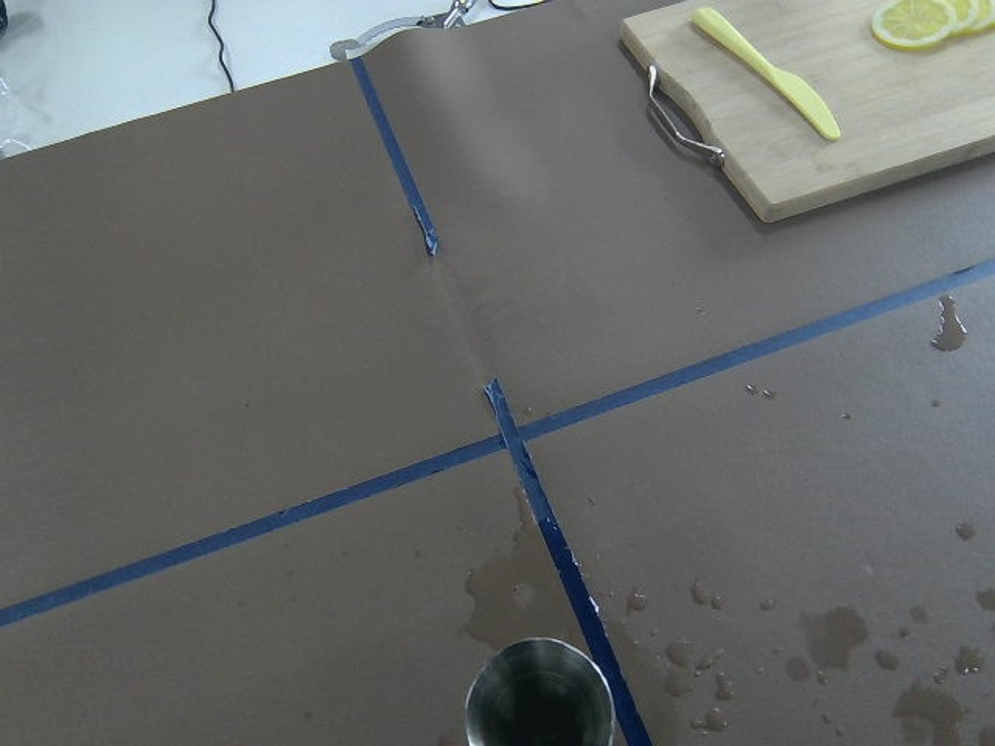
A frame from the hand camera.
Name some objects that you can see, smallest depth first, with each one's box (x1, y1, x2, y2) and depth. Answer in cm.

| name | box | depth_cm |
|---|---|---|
| wooden cutting board | [622, 0, 995, 222] | 50.7 |
| yellow plastic knife | [692, 8, 841, 140] | 52.7 |

